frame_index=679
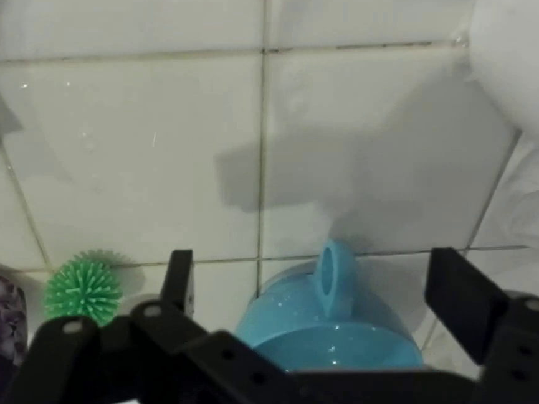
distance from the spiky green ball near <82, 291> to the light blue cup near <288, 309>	10.1 cm.
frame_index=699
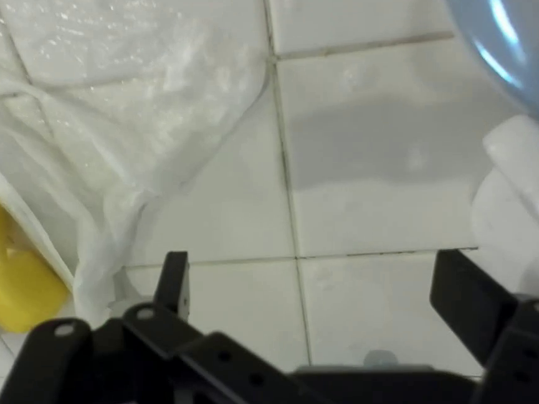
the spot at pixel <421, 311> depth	27.8 cm.
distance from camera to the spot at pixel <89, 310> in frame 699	25.1 cm.
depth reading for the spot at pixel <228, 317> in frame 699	29.3 cm.
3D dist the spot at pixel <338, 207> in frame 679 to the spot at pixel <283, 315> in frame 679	5.9 cm.
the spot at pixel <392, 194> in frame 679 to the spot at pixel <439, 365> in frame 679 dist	16.3 cm.
